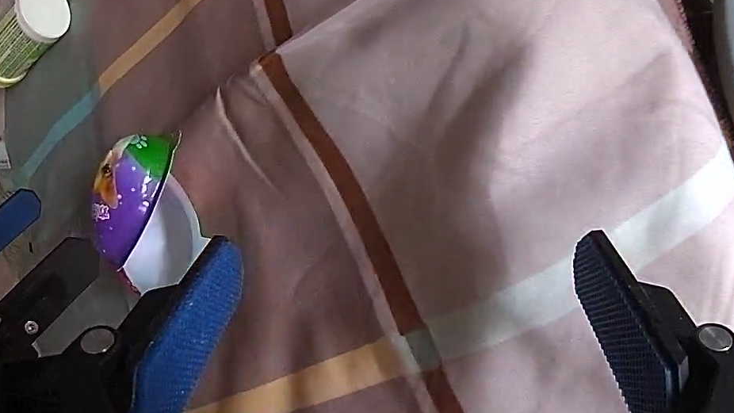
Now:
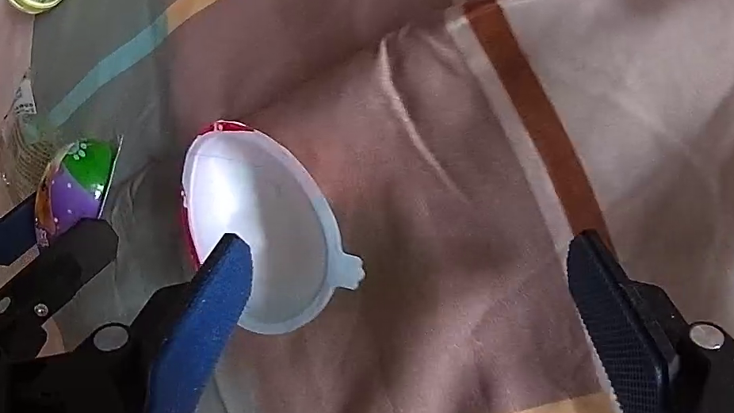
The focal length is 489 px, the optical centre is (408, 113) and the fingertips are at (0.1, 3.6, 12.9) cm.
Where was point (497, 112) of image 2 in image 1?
[288, 129]
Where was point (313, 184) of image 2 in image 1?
[186, 198]
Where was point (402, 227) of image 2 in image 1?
[244, 221]
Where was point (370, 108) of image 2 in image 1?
[216, 137]
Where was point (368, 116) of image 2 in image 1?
[217, 142]
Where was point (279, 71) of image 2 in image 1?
[169, 118]
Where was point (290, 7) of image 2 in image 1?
[175, 69]
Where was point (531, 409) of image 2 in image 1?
[341, 355]
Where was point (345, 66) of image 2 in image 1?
[200, 109]
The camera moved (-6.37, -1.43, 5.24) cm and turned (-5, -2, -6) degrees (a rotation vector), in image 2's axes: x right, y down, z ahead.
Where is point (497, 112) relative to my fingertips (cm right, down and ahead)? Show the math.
Same point in image 1: (288, 129)
Lens distortion: small
With the camera's turn undone = (288, 129) rotated by (5, 2, 6) degrees = (307, 75)
Parallax in x = 307 - 497 = -190 px
Pixels from centre = 307 - 408 = -101 px
Depth = (focal length * move right - pixels from centre * move ahead) / parallax = (489 * (-6.37) - (-101) * 5.24) / (-190) = (-3114.93 - (-529.24)) / (-190) = -2585.69 / (-190) = 13.6 cm
Right of the camera = (x - centre x) * depth / focal length = (497 - 408) * 13.6 / 489 = 2.5 cm
Down from the camera = (y - centre y) * depth / focal length = (112 - 113) * 13.6 / 489 = 0.0 cm
From the fingertips = (right, down, depth) - fingertips = (2.5, 0.0, 13.6) - (0.1, 3.6, 12.9) = (2.4, -3.6, 0.7) cm
If I closed now, would that point be between the fingertips? no
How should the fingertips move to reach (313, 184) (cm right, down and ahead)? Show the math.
Same point in image 1: (186, 198)
Lens distortion: too large to triangulate
Depth by eye: about 14.4 cm
Right of the camera = (x - centre x) * depth / focal length = (313 - 408) * 14.4 / 489 = -2.8 cm
Down from the camera = (y - centre y) * depth / focal length = (184 - 113) * 14.4 / 489 = 2.1 cm
From the fingertips = (right, down, depth) - fingertips = (-2.8, 2.1, 14.4) - (0.1, 3.6, 12.9) = (-2.9, -1.5, 1.5) cm
If I closed now, would that point be between the fingertips? no
